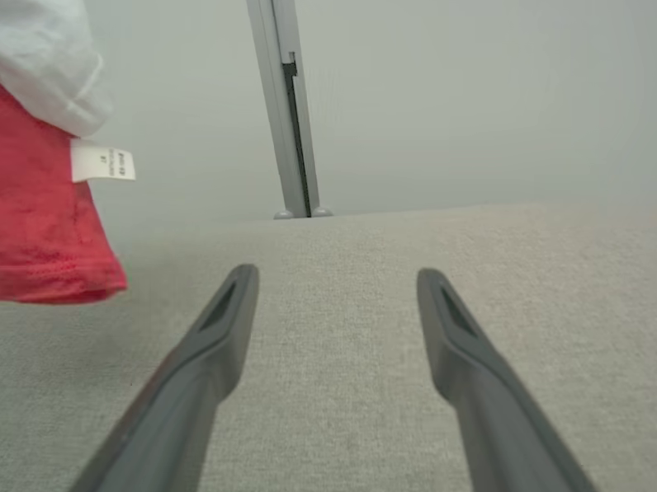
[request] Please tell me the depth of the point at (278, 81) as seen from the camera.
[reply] About 0.648 m
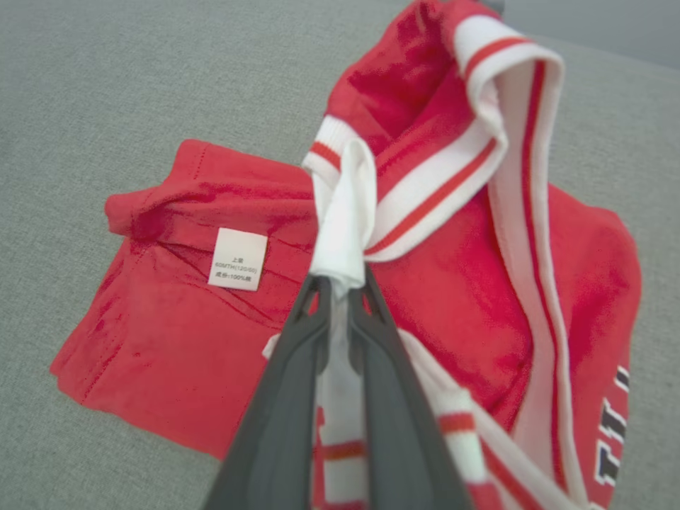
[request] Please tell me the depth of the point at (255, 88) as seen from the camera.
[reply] About 0.257 m
